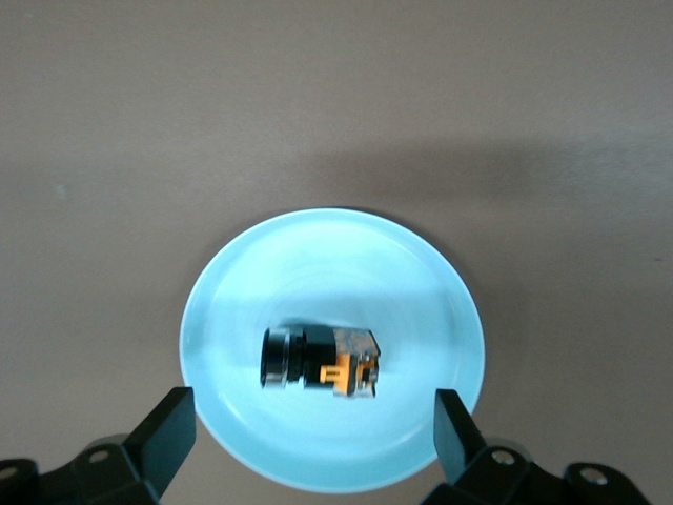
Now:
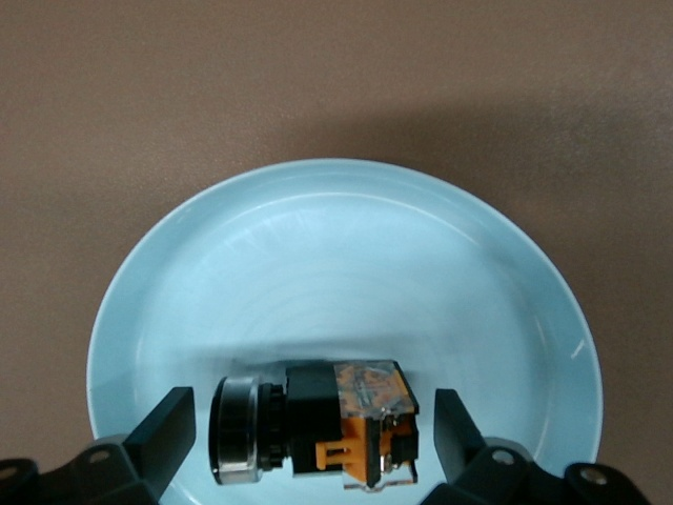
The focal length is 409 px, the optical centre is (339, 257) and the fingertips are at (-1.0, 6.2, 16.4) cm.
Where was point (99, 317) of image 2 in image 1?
[195, 287]
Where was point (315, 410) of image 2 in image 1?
[322, 349]
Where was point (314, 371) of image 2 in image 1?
[321, 330]
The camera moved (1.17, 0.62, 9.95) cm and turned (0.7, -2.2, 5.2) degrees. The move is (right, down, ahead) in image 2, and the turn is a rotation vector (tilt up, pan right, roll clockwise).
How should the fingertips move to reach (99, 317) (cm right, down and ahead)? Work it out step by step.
Match in image 1: (195, 287)
Lens distortion: small
Corrected for the turn = (195, 287) rotated by (-0.7, 2.2, -5.2) degrees = (216, 304)
Shift in x = 216 - 99 = 117 px
Pixels from centre = 216 - 339 = -123 px
Depth = (focal length * move right - pixels from centre * move ahead) / shift = (409 * 1.17 - (-123) * 9.95) / 117 = (478.53 - (-1223.85)) / 117 = 1702.38 / 117 = 14.6 cm
Right of the camera = (x - centre x) * depth / focal length = (99 - 339) * 14.6 / 409 = -8.6 cm
Down from the camera = (y - centre y) * depth / focal length = (317 - 257) * 14.6 / 409 = 2.1 cm
Offset = (right, down, depth) - fingertips = (-8.6, 2.1, 14.6) - (-1.0, 6.2, 16.4) = (-7.6, -4.1, -1.8) cm
Between the fingers? no
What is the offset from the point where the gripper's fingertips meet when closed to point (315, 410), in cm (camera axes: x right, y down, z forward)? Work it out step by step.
Match in image 1: (322, 349)
Lens distortion: small
Corrected for the turn = (322, 349) rotated by (-0.7, 2.2, -5.2) degrees = (346, 355)
Shift in y = 355 - 410 = -55 px
Pixels from centre = 355 - 257 = 98 px
Depth = (focal length * move down - pixels from centre * move ahead) / shift = (409 * 0.62 - 98 * 9.95) / (-55) = (253.58 - 975.1) / (-55) = -721.52 / (-55) = 13.1 cm
Right of the camera = (x - centre x) * depth / focal length = (315 - 339) * 13.1 / 409 = -0.8 cm
Down from the camera = (y - centre y) * depth / focal length = (410 - 257) * 13.1 / 409 = 4.9 cm
Offset = (right, down, depth) - fingertips = (-0.8, 4.9, 13.1) - (-1.0, 6.2, 16.4) = (0.2, -1.3, -3.3) cm
Between the fingers? maybe
